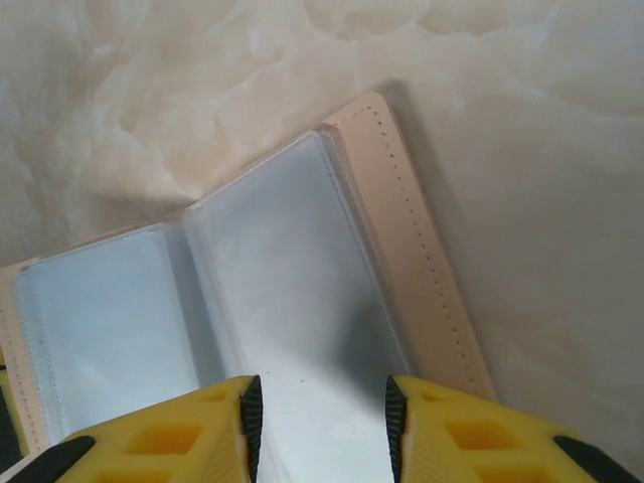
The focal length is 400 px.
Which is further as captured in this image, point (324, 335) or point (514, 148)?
point (324, 335)

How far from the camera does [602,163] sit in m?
0.08

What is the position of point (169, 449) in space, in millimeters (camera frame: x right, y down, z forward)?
(-28, 37, 71)

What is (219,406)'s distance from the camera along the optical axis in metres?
0.07

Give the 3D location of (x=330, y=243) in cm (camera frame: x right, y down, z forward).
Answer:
(0.2, -0.1, 10.8)

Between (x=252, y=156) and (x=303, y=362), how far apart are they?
6.7 centimetres

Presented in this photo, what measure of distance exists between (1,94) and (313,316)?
0.23 meters

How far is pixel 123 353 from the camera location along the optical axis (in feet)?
0.43

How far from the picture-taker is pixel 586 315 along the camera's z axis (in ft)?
0.27

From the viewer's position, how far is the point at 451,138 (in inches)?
3.79

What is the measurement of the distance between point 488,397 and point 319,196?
0.07 metres

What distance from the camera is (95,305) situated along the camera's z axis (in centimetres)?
13.4

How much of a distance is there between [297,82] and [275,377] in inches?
3.52

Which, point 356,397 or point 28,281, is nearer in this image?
point 356,397

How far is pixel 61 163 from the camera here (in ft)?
0.63

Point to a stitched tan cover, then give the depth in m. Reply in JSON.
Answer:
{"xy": [403, 231], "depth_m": 0.103}

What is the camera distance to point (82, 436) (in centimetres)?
6.5

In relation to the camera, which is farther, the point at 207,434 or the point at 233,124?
the point at 233,124
